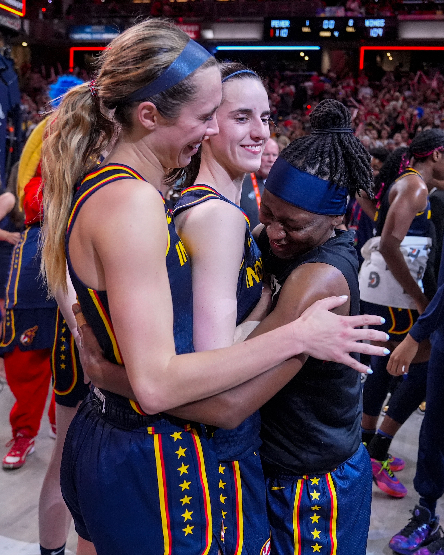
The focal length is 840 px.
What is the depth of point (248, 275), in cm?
170.5
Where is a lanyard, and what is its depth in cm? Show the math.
Pixel: (256, 189)
Endpoints: (252, 173), (259, 208)
Span in the image = √((259 − 252)² + (208 − 173)²) = 36 px
True span ≈ 15.8 cm
Distance = focal length × true span / span in the image = 840 × 15.8 / 36 = 368.7 cm
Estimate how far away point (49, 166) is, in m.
1.647
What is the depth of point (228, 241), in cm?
157.8
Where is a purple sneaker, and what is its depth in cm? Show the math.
Pixel: (387, 479)
Endpoints: (371, 458), (401, 497)
Span in the image = √((401 − 371)² + (497 − 458)²) = 49 px
True span ≈ 17.1 cm
Distance = focal length × true span / span in the image = 840 × 17.1 / 49 = 293.1 cm
